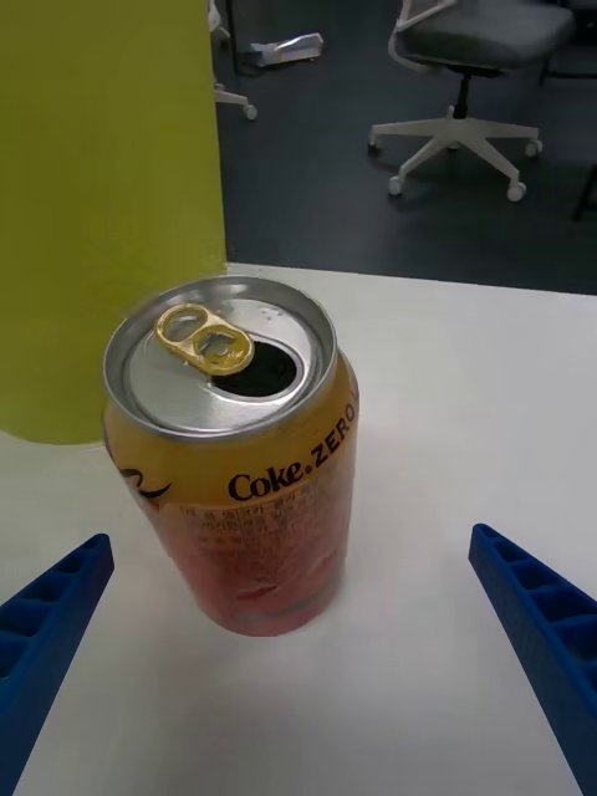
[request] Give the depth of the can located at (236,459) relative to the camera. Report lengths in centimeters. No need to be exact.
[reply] 10cm
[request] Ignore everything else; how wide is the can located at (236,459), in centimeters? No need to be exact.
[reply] 6cm
